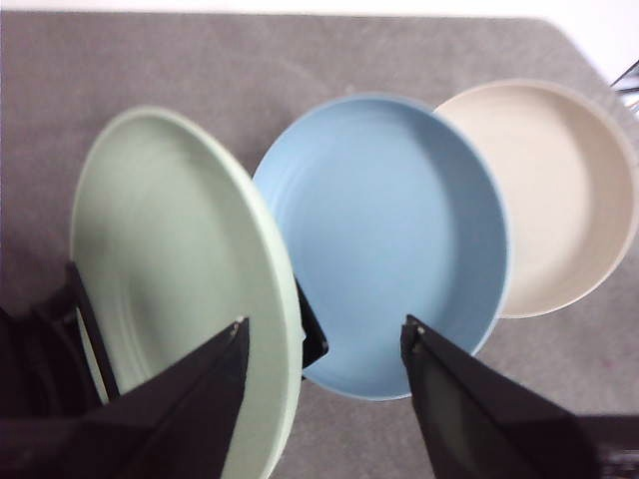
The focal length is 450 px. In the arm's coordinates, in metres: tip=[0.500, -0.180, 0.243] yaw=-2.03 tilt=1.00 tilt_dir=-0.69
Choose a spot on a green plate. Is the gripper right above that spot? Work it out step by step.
Green plate: pixel (169, 270)
Where the gripper would land: (282, 381)
Gap right in the image ~ -0.050 m
Gap up in the image ~ 0.077 m
Image right, in the arm's axes = (cos(yaw), sin(yaw)) = (cos(-2.03), sin(-2.03)) = (-0.443, -0.896)
Image up, in the arm's axes = (-sin(yaw), cos(yaw)) = (0.896, -0.443)
Move = gap right * image right + gap up * image up = -0.050 * (-0.443, -0.896) + 0.077 * (0.896, -0.443) = (0.091, 0.011) m
Goal = tip + move = (0.500, -0.180) + (0.091, 0.011) = (0.591, -0.169) m
Distance to move = sqrt(0.091**2 + 0.011**2) = 0.092 m
Lined up (within 0.02 m)? 0.092 >= 0.02, so no
